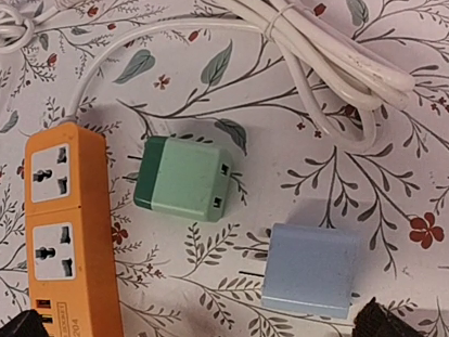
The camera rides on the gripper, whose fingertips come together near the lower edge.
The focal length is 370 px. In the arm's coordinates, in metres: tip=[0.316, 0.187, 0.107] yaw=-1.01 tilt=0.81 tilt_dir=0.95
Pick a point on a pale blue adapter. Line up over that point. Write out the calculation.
Pale blue adapter: at (311, 269)
Where the gripper would land: (259, 298)
Gap right in the image ~ 0.025 m
Gap up in the image ~ 0.013 m
Image right, in the arm's axes = (cos(yaw), sin(yaw)) = (cos(-1.01), sin(-1.01)) = (0.532, -0.847)
Image up, in the arm's axes = (-sin(yaw), cos(yaw)) = (0.847, 0.532)
Move = gap right * image right + gap up * image up = 0.025 * (0.532, -0.847) + 0.013 * (0.847, 0.532) = (0.024, -0.014) m
New position = tip + move = (0.316, 0.187) + (0.024, -0.014) = (0.340, 0.173) m
Length of the move = sqrt(0.024**2 + (-0.014)**2) = 0.028 m
Lined up before moving (within 0.02 m)? 0.028 >= 0.02, so no
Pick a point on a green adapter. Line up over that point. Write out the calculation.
Green adapter: at (183, 177)
Where the gripper would land: (259, 298)
Gap right in the image ~ -0.037 m
Gap up in the image ~ 0.061 m
Image right, in the arm's axes = (cos(yaw), sin(yaw)) = (cos(-1.01), sin(-1.01)) = (0.532, -0.847)
Image up, in the arm's axes = (-sin(yaw), cos(yaw)) = (0.847, 0.532)
Move = gap right * image right + gap up * image up = -0.037 * (0.532, -0.847) + 0.061 * (0.847, 0.532) = (0.032, 0.064) m
New position = tip + move = (0.316, 0.187) + (0.032, 0.064) = (0.348, 0.251) m
Length of the move = sqrt(0.032**2 + 0.064**2) = 0.072 m
Lined up before moving (within 0.02 m)? 0.072 >= 0.02, so no
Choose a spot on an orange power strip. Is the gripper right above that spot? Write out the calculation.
Orange power strip: at (64, 249)
Where the gripper would land: (259, 298)
Gap right in the image ~ -0.112 m
Gap up in the image ~ 0.023 m
Image right, in the arm's axes = (cos(yaw), sin(yaw)) = (cos(-1.01), sin(-1.01)) = (0.532, -0.847)
Image up, in the arm's axes = (-sin(yaw), cos(yaw)) = (0.847, 0.532)
Move = gap right * image right + gap up * image up = -0.112 * (0.532, -0.847) + 0.023 * (0.847, 0.532) = (-0.040, 0.107) m
New position = tip + move = (0.316, 0.187) + (-0.040, 0.107) = (0.276, 0.294) m
Length of the move = sqrt((-0.040)**2 + 0.107**2) = 0.114 m
Lined up (within 0.02 m)? 0.114 >= 0.02, so no
